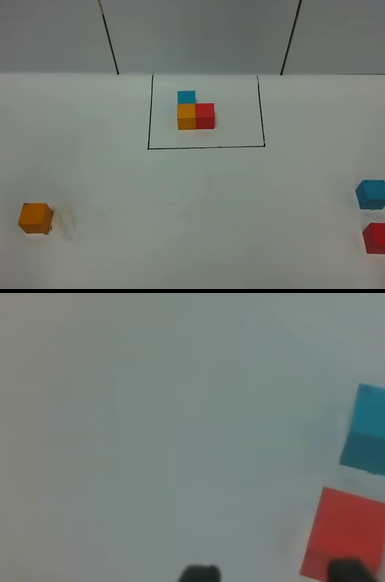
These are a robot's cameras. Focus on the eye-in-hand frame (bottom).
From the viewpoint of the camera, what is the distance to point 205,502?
0.407m

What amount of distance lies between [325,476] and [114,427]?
14.5 centimetres

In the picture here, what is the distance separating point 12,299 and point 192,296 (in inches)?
5.45

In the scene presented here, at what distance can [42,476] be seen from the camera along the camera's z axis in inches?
16.48

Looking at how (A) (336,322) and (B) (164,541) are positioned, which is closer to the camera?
(B) (164,541)

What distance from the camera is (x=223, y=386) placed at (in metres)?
0.466

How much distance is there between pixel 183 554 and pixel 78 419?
0.124 metres

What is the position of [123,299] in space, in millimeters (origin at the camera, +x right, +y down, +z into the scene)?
(-54, -109, 520)

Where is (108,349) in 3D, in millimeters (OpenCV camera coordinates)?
(-62, -65, 486)

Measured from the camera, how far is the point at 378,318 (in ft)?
1.678

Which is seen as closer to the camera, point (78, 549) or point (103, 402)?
point (78, 549)

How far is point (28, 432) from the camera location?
0.439 meters

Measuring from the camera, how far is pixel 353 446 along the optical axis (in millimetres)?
404

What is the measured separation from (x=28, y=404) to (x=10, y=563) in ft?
0.388

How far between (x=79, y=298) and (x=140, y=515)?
0.204 meters

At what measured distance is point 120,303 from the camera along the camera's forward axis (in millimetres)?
517

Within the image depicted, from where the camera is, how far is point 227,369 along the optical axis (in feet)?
1.561

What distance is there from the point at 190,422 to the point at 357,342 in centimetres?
15.2

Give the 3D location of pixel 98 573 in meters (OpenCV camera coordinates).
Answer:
(-0.053, 0.077, 0.378)

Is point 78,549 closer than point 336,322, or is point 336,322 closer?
point 78,549

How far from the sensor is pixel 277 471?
421mm
